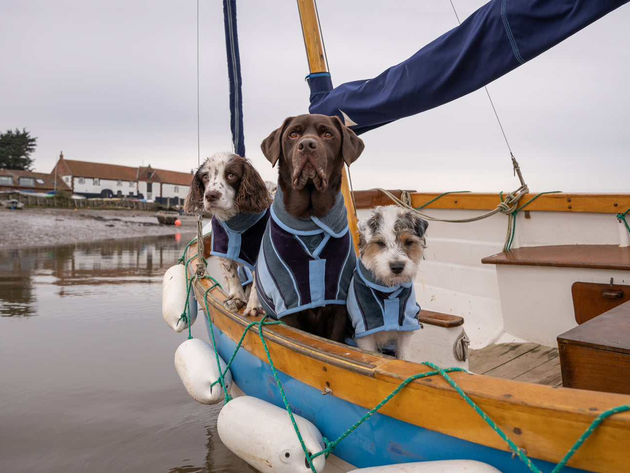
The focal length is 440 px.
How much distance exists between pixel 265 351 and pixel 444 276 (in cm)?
346

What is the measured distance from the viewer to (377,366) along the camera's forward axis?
1.89m

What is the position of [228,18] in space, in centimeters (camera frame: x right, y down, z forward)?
(-127, -321, 649)

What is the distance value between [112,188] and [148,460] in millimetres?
73944

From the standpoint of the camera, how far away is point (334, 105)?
14.9ft

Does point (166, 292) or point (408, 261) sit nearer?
point (408, 261)

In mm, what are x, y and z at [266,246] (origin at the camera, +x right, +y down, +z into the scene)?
(-320, 65, 2888)

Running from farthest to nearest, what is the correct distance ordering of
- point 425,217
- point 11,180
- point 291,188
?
1. point 11,180
2. point 425,217
3. point 291,188

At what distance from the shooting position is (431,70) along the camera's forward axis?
3533 mm

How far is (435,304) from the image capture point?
17.9 ft

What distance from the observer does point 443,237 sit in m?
5.71

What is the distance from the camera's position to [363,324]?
8.39 ft

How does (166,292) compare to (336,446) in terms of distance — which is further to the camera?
(166,292)

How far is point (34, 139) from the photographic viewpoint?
61.9 m

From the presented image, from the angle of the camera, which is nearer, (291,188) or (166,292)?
(291,188)

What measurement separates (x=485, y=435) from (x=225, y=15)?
21.8ft

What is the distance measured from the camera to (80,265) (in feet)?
43.6

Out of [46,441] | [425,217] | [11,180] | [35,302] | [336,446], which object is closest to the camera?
[336,446]

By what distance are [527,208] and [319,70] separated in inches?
112

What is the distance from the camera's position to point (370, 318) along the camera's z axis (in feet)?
8.37

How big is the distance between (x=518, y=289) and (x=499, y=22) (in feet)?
8.29

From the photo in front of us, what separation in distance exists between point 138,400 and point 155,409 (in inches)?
11.7

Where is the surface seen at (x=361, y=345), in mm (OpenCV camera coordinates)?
(277, 653, 2653)
